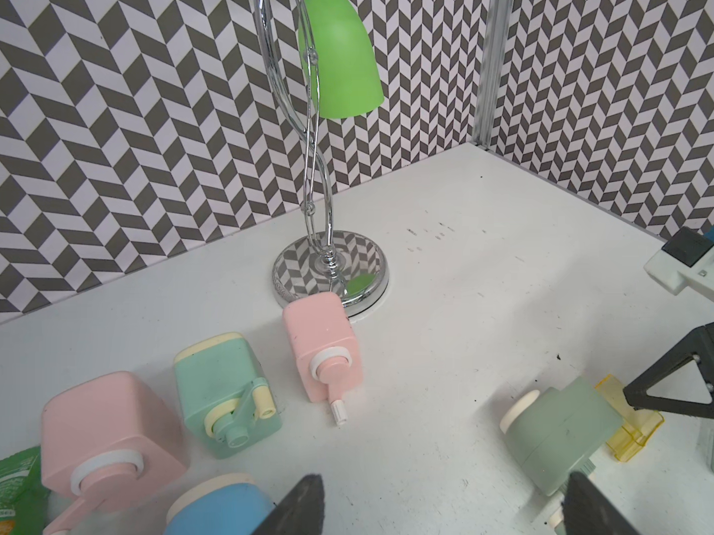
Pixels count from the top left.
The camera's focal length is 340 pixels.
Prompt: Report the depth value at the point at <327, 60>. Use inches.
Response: Somewhere near 14.4 in.

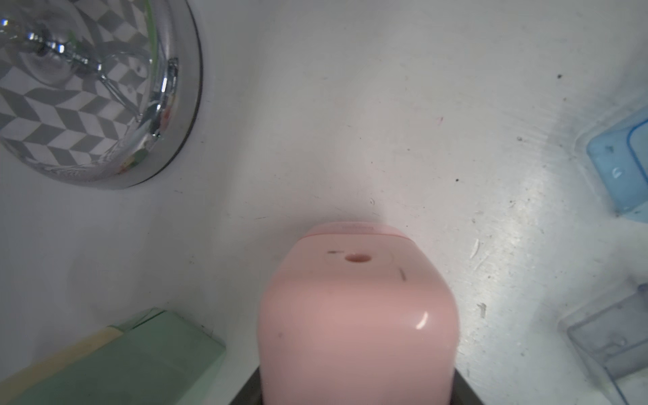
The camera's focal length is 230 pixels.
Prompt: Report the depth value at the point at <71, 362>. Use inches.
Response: Somewhere near 4.3 in.

